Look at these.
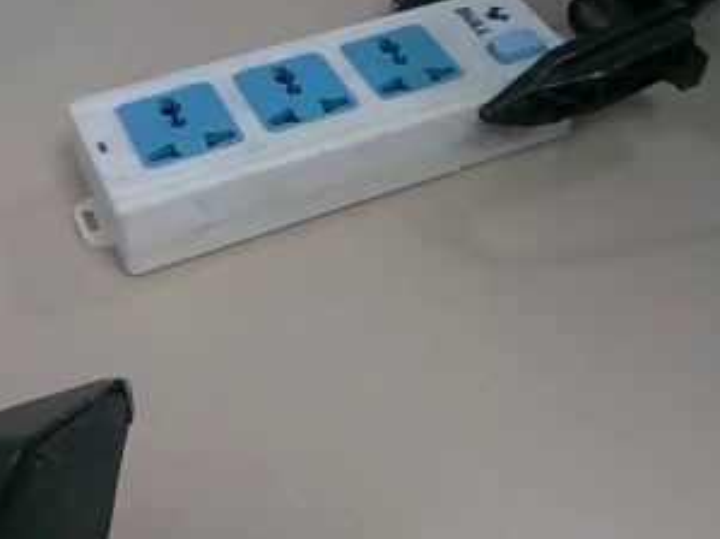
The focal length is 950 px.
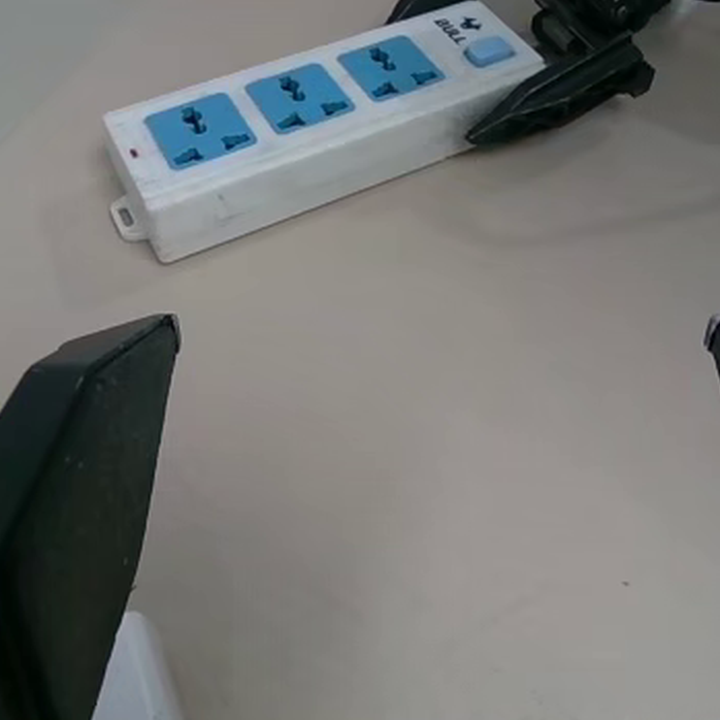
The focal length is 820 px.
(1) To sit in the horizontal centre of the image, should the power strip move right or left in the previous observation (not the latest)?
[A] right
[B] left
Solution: [A]
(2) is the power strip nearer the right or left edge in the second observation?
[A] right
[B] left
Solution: [B]
